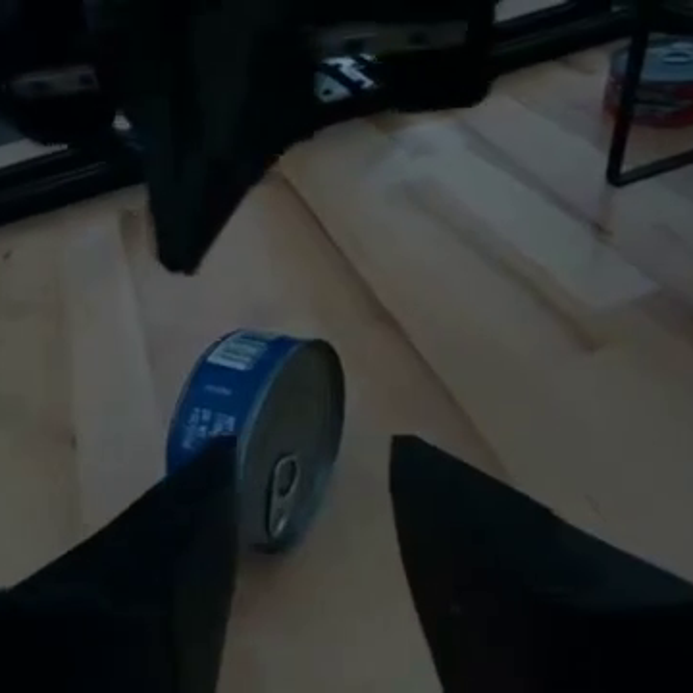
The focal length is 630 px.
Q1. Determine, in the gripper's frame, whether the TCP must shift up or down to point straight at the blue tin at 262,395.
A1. down

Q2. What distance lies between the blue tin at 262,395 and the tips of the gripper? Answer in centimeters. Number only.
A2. 9.4

